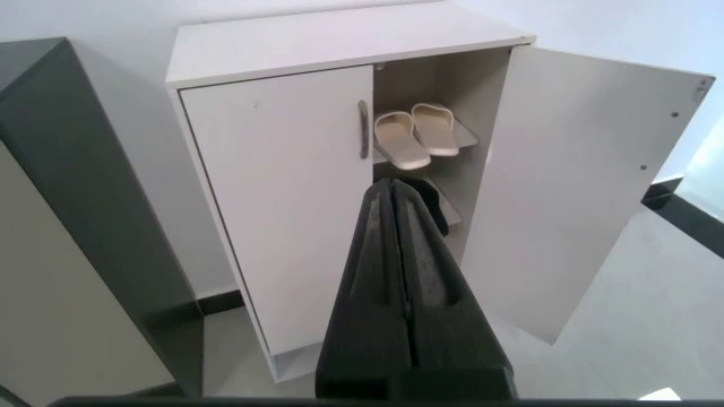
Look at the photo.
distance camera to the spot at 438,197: 0.789 m.
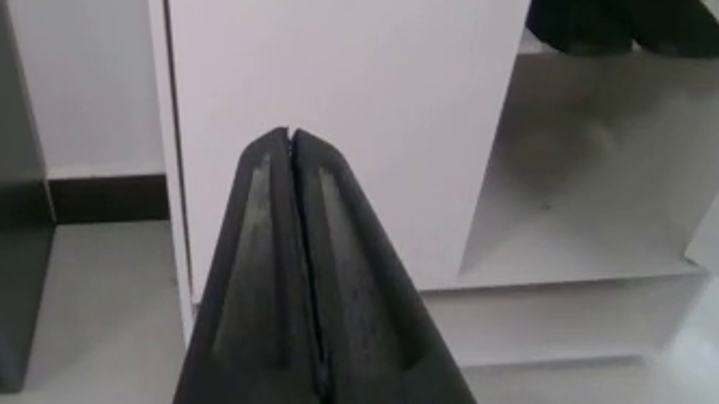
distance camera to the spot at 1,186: 0.603 m.
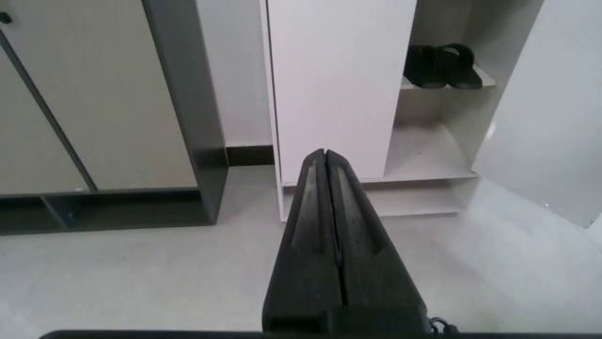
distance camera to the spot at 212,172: 0.759 m.
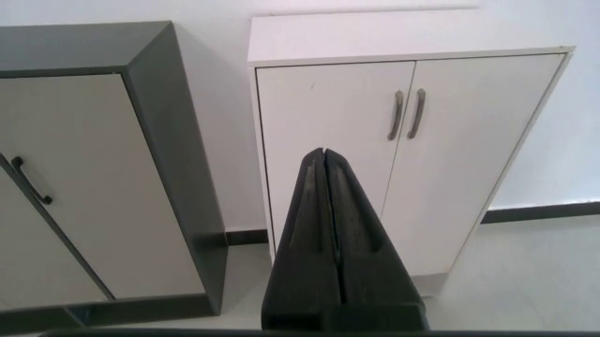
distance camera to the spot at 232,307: 0.889 m.
